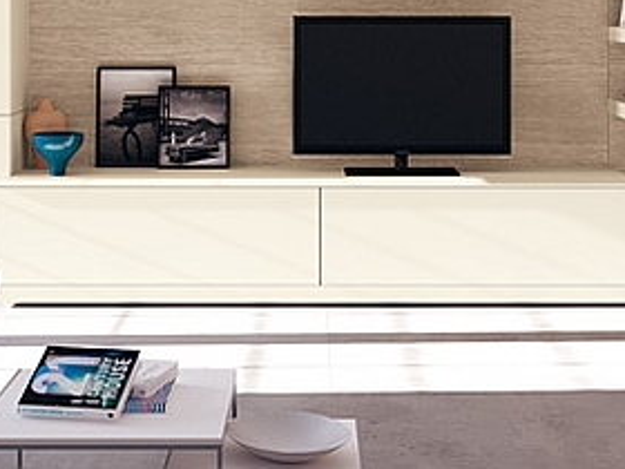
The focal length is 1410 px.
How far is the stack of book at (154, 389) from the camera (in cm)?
306.3
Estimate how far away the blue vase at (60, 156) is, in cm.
557.0
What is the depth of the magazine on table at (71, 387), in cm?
301.2
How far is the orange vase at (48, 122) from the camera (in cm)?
579.7
